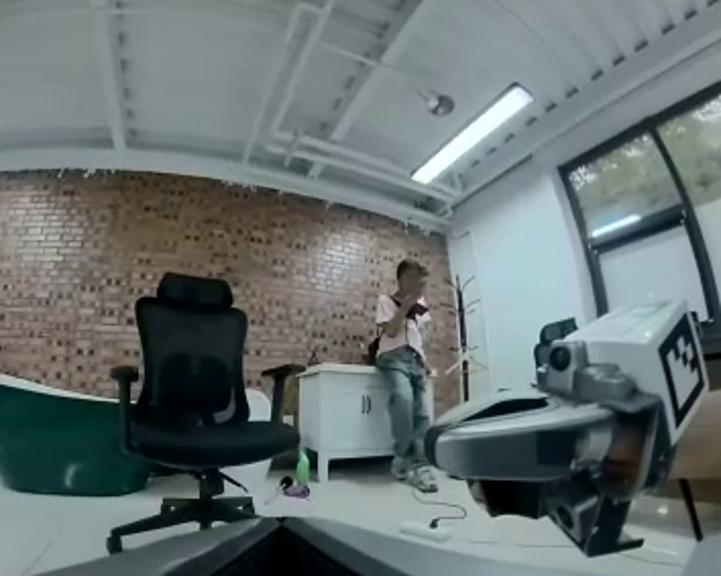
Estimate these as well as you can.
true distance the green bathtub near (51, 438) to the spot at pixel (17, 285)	1.42 m
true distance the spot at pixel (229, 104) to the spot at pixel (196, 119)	0.32 m
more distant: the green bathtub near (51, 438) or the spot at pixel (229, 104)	the spot at pixel (229, 104)
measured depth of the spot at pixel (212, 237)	2.40 m
